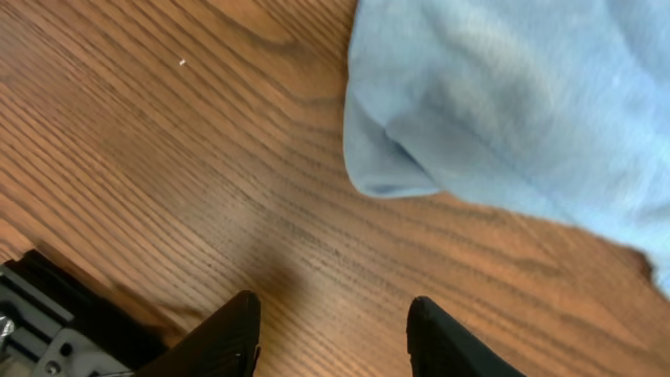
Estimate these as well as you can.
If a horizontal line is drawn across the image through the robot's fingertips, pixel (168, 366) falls below it.
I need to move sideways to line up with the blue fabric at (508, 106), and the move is 82 mm right.
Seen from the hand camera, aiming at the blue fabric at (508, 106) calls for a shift up.
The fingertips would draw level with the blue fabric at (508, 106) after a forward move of 90 mm.
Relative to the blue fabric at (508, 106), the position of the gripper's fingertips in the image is lower.
